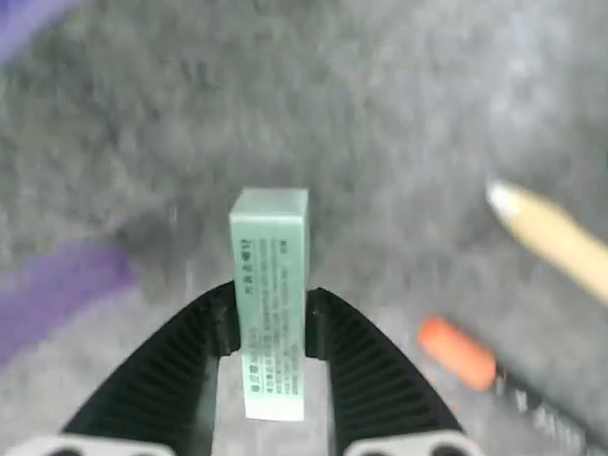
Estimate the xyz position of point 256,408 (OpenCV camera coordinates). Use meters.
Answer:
(-0.014, 0.052, 0.134)

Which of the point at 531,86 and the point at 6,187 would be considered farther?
the point at 6,187

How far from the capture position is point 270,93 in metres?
0.117

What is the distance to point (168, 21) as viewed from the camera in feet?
0.361

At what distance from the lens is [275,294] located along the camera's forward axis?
11.6cm

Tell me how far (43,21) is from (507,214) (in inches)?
5.01

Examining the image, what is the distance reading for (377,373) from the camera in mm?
97

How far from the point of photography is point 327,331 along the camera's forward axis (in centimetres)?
11.2

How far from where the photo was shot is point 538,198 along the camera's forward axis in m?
0.128

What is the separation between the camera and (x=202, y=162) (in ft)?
0.418

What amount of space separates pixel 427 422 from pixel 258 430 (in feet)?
0.398

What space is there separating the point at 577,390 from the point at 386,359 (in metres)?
0.104

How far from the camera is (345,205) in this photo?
0.132 meters

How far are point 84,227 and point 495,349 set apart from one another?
13.7cm

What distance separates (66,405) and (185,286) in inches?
3.15

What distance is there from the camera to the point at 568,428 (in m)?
0.158

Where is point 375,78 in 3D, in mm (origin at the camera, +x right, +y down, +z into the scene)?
(18, -37, 114)

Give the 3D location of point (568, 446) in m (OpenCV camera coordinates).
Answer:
(0.102, 0.084, 0.178)

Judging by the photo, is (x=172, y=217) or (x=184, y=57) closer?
(x=184, y=57)

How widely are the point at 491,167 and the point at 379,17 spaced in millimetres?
49

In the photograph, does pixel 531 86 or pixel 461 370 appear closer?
pixel 531 86
